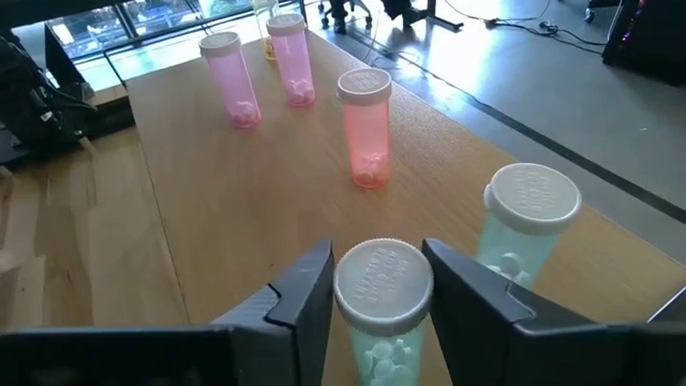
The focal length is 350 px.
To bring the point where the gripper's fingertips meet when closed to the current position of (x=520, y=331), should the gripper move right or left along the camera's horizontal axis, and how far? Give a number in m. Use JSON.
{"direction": "right", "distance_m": 0.017}

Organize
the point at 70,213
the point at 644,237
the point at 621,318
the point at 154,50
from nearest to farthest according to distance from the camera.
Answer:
the point at 621,318 < the point at 70,213 < the point at 644,237 < the point at 154,50

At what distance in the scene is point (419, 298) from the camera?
85 millimetres

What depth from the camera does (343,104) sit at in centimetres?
16.8

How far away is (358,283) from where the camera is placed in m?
0.089

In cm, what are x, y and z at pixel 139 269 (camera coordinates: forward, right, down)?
(35.6, -21.7, 7.9)

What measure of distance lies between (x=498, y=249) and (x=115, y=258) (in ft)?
1.297

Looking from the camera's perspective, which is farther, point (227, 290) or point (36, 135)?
point (36, 135)

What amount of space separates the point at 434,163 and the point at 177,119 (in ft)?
0.665

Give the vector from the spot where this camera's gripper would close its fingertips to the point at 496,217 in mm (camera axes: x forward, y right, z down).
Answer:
(1, 36, -11)

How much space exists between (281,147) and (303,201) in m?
0.055

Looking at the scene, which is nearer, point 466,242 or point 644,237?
point 466,242

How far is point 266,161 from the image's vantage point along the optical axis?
22.8 cm

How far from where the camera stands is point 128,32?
293.4cm

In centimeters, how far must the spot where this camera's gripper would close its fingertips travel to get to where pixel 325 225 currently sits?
8.0

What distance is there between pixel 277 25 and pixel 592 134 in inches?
75.84

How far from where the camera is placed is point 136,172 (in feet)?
1.545

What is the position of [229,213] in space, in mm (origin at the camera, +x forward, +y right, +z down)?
(198, -69, 12)

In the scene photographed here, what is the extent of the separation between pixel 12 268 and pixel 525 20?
126.67 inches

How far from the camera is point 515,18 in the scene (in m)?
2.711

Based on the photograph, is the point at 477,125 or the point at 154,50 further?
the point at 154,50

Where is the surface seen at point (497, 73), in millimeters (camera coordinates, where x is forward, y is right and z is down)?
(2191, 934, -756)

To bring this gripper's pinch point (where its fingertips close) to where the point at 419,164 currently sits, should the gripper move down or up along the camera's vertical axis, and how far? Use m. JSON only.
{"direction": "up", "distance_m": 0.036}

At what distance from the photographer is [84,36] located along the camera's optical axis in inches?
113.43

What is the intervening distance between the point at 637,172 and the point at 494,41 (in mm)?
1448

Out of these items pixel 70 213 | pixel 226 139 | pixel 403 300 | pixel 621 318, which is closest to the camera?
pixel 403 300

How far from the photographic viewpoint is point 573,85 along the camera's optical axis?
2.017 metres
